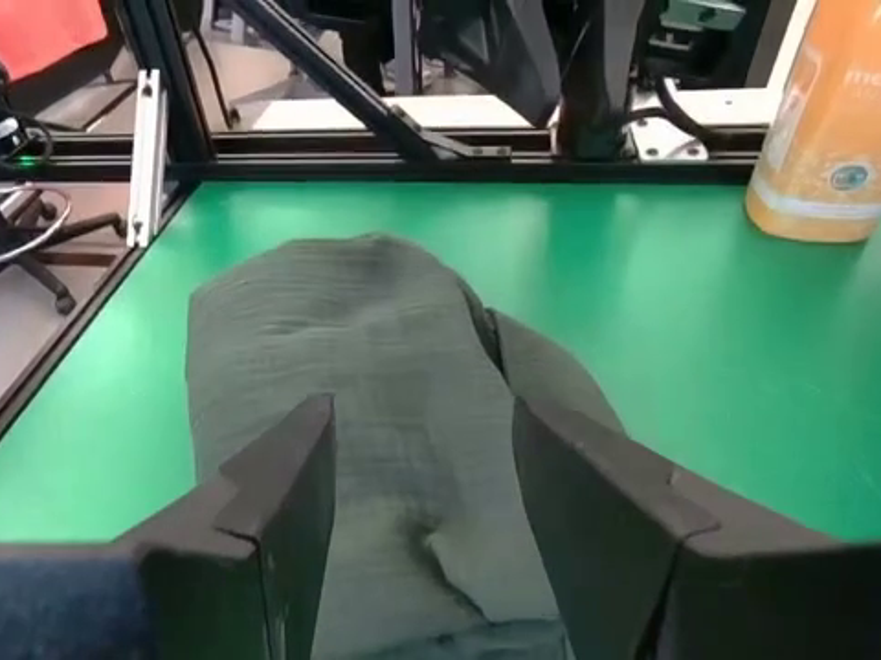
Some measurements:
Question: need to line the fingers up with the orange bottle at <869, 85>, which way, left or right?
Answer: right

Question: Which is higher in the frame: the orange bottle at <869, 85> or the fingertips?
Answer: the orange bottle at <869, 85>

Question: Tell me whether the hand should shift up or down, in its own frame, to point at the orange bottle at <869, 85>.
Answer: up

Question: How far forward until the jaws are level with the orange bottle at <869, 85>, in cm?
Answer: around 26.8 centimeters

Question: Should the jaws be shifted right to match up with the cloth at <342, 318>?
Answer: no

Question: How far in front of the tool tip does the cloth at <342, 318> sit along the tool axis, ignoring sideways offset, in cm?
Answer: around 17.5 centimeters

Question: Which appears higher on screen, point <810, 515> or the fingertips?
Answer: the fingertips

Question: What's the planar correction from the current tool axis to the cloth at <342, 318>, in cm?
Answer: 2.0 centimeters left, 4.2 centimeters down

